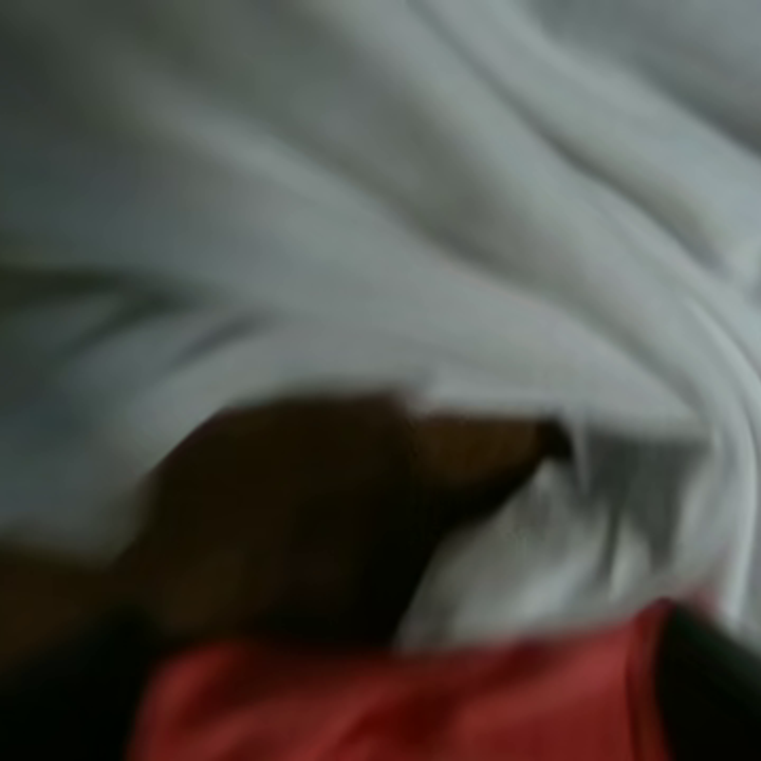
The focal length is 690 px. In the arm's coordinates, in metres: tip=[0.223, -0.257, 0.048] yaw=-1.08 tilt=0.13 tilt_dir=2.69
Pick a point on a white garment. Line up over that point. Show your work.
White garment: at (117, 214)
Where the gripper would land: (428, 420)
Error right in the picture ~ -0.058 m
Error up in the picture ~ 0.042 m
Picture right, in the arm's axes = (cos(yaw), sin(yaw)) = (cos(-1.08), sin(-1.08)) = (0.471, -0.882)
Picture up, in the arm's axes = (-sin(yaw), cos(yaw)) = (0.882, 0.471)
Move = error right * picture right + error up * picture up = -0.058 * (0.471, -0.882) + 0.042 * (0.882, 0.471) = (0.010, 0.071) m
Goal = tip + move = (0.223, -0.257) + (0.010, 0.071) = (0.233, -0.186) m
Length of the move = sqrt(0.010**2 + 0.071**2) = 0.072 m
Already lined up (within 0.02 m)? 0.072 >= 0.02, so no
